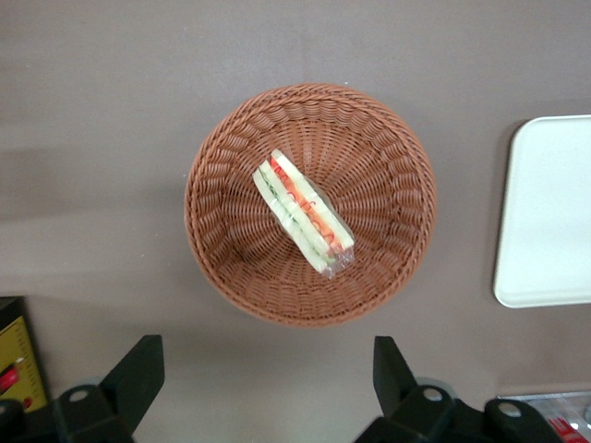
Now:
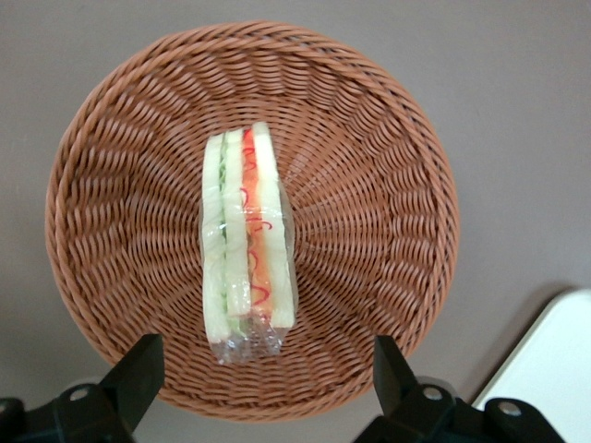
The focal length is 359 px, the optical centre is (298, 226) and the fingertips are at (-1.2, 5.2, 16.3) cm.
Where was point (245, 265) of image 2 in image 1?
[314, 229]
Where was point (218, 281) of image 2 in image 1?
[306, 243]
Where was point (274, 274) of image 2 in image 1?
[331, 224]
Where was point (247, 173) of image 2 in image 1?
[285, 183]
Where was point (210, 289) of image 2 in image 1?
[304, 248]
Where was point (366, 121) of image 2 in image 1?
[359, 122]
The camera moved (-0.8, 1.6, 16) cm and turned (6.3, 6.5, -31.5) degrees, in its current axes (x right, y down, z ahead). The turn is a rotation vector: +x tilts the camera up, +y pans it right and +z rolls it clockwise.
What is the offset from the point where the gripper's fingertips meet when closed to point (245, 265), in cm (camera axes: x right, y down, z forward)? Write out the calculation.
Match in image 1: (314, 229)
Lens distortion: small
With the camera's turn undone = (314, 229) rotated by (-6.3, -6.5, 31.5) degrees = (261, 264)
Shift in x = 261 − 245 = 16 px
Pixels from centre = 261 − 298 = -37 px
Depth = (focal length × move right − pixels from centre × move ahead) / shift = (359 × (-0.8) − (-37) × 16) / 16 = (-287.2 − (-592)) / 16 = 304.8 / 16 = 19.1 cm
Right of the camera = (x − centre x) × depth / focal length = (245 − 298) × 19.1 / 359 = -2.8 cm
Down from the camera = (y − centre y) × depth / focal length = (265 − 226) × 19.1 / 359 = 2.1 cm
Offset = (right, down, depth) − fingertips = (-2.8, 2.1, 19.1) − (-1.2, 5.2, 16.3) = (-1.6, -3.1, 2.8) cm
Would closing now pinch that exact spot? no
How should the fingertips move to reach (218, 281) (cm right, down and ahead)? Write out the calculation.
Match in image 1: (306, 243)
Lens distortion: small
With the camera's turn undone = (306, 243) rotated by (-6.3, -6.5, 31.5) degrees = (246, 272)
Shift in x = 246 − 218 = 28 px
Pixels from centre = 246 − 298 = -52 px
Depth = (focal length × move right − pixels from centre × move ahead) / shift = (359 × (-0.8) − (-52) × 16) / 28 = (-287.2 − (-832)) / 28 = 544.8 / 28 = 19.5 cm
Right of the camera = (x − centre x) × depth / focal length = (218 − 298) × 19.5 / 359 = -4.3 cm
Down from the camera = (y − centre y) × depth / focal length = (281 − 226) × 19.5 / 359 = 3.0 cm
Offset = (right, down, depth) − fingertips = (-4.3, 3.0, 19.5) − (-1.2, 5.2, 16.3) = (-3.1, -2.2, 3.2) cm
Would closing now pinch that exact spot? no
